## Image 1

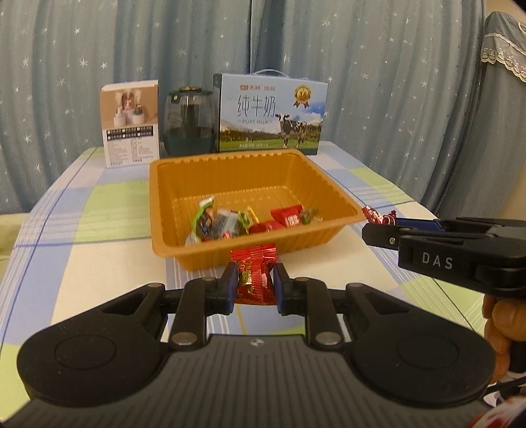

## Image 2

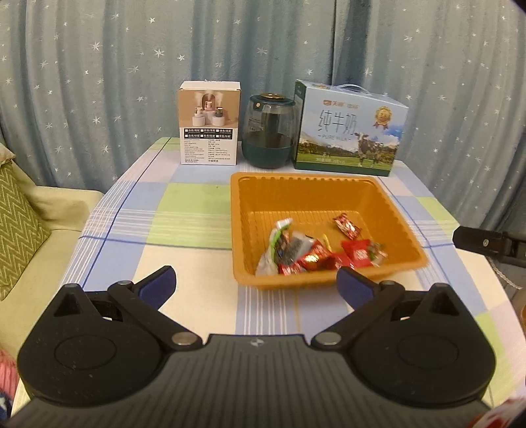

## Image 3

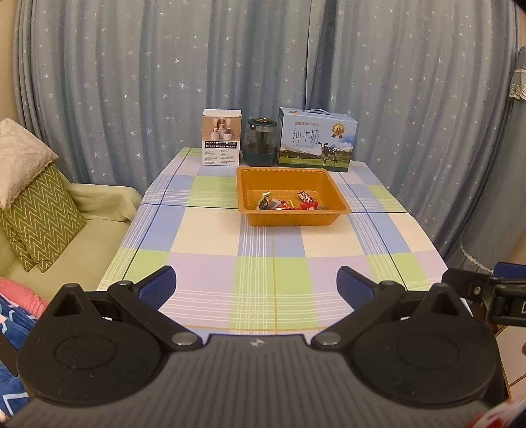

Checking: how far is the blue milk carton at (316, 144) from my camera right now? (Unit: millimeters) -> 838 mm
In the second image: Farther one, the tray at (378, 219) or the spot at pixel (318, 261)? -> The tray at (378, 219)
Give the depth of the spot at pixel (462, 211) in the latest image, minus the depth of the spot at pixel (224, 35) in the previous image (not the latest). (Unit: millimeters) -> 596 mm
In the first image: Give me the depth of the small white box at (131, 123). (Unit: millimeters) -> 466 mm
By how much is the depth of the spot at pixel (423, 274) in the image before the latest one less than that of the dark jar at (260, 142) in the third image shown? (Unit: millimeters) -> 492 mm
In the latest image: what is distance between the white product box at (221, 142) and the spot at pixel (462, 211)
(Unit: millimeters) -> 1514 mm
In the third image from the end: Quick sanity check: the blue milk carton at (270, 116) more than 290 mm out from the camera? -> Yes
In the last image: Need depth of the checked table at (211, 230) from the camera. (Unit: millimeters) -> 570 mm
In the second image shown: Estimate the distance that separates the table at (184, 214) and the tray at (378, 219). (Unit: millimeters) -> 344 mm
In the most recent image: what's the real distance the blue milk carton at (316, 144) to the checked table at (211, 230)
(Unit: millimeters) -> 505 mm
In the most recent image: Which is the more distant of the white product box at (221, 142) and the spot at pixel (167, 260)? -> The white product box at (221, 142)
